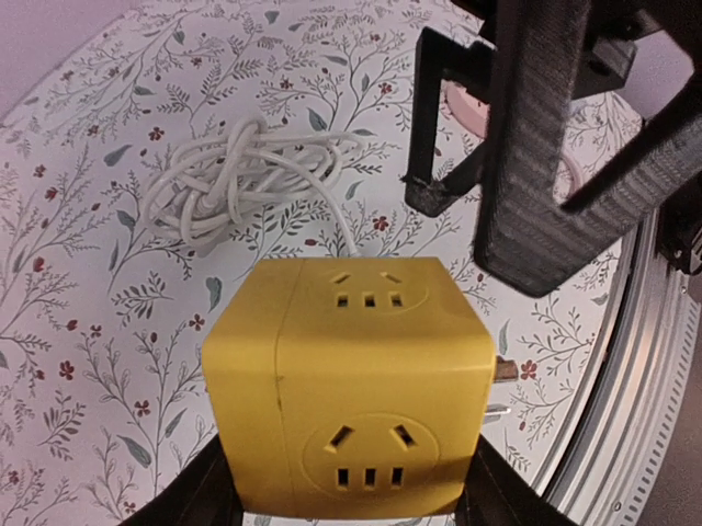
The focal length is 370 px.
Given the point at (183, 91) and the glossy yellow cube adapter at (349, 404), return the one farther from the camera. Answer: The point at (183, 91).
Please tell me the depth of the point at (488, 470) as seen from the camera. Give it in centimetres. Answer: 7.0cm.
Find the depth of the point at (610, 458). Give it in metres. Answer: 0.271m.
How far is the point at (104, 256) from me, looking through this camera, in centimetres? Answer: 28.0cm.
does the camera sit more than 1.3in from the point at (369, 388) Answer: Yes.
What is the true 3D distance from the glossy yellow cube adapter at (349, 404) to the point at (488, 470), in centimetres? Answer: 3.7cm.
